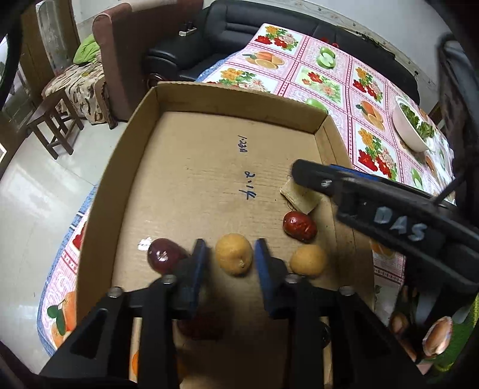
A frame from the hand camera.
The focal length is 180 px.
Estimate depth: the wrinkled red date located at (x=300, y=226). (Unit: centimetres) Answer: about 13.4 centimetres
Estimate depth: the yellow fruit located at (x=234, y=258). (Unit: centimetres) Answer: about 11.6 centimetres
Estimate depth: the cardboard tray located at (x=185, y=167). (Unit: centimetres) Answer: about 16.2 centimetres
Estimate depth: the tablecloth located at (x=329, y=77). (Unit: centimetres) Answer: about 29.4 centimetres
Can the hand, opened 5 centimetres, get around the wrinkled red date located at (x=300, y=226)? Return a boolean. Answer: true
